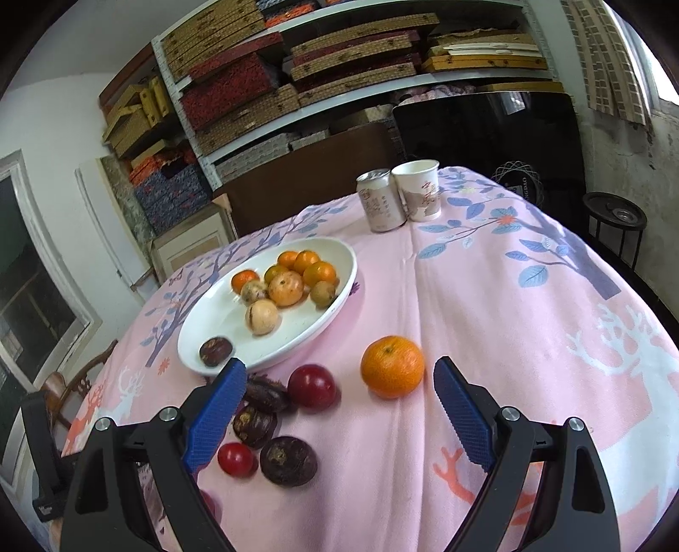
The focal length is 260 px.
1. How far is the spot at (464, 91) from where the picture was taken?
Looks like 89.2 cm.
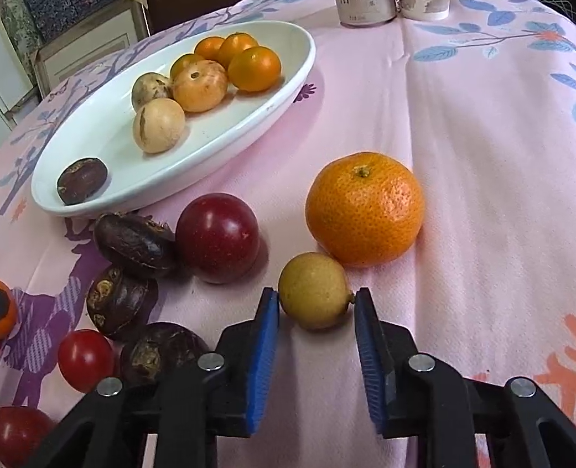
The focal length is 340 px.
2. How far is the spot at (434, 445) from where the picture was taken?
Looks like 4.9 cm.
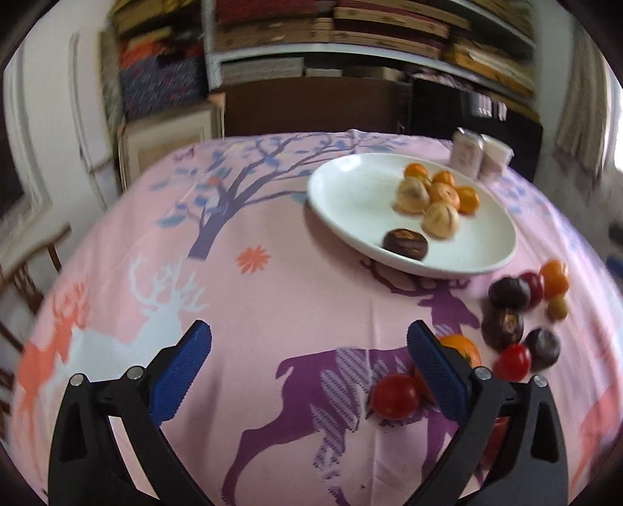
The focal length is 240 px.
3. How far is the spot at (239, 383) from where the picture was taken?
Looks like 13.6 cm.
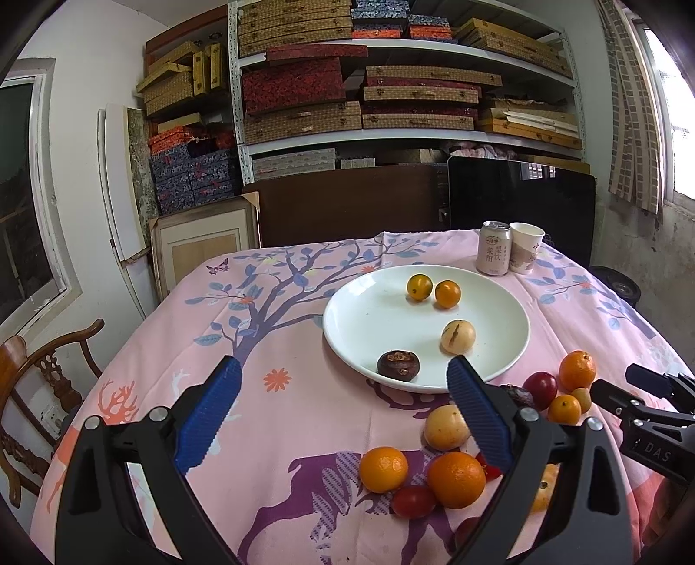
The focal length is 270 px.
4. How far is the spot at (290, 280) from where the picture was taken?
Looks like 48.0 cm.
